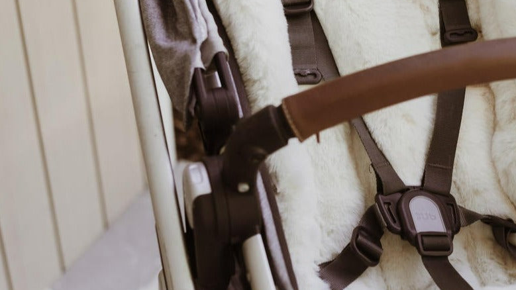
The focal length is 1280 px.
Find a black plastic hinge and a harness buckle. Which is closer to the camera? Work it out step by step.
Black plastic hinge: pixel (215, 103), depth ≈ 105.5 cm
Harness buckle: pixel (422, 219), depth ≈ 123.6 cm
Depths: 105.5 < 123.6
Answer: black plastic hinge
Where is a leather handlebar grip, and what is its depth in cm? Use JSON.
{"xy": [473, 71], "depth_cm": 93.8}
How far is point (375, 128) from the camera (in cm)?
128.1
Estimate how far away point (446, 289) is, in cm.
117.0
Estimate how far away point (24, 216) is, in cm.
155.6
